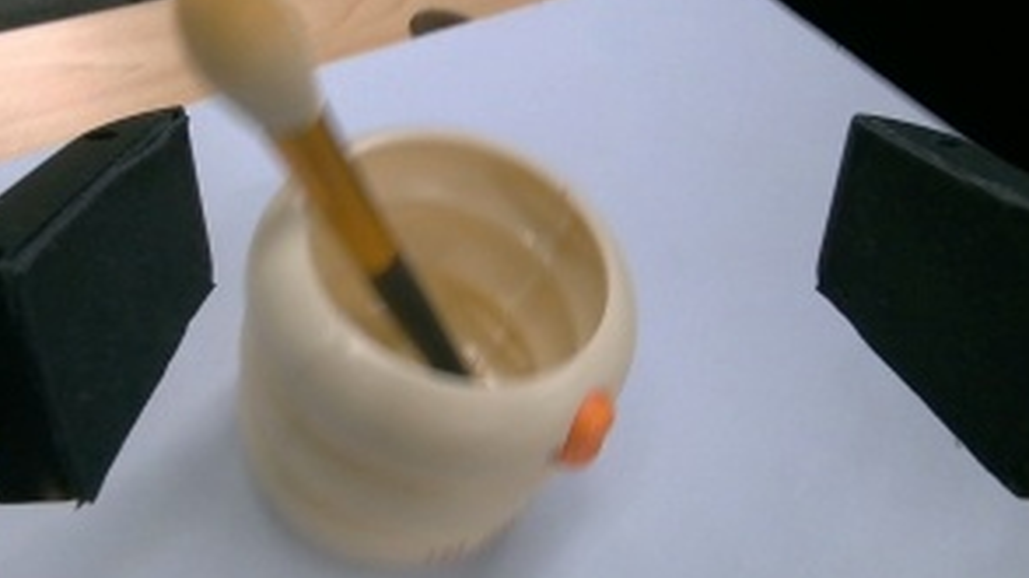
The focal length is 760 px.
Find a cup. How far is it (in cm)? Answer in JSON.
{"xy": [404, 453], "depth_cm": 16.7}
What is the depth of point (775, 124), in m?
0.449
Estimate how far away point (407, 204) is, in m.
0.230
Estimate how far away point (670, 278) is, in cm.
34.2
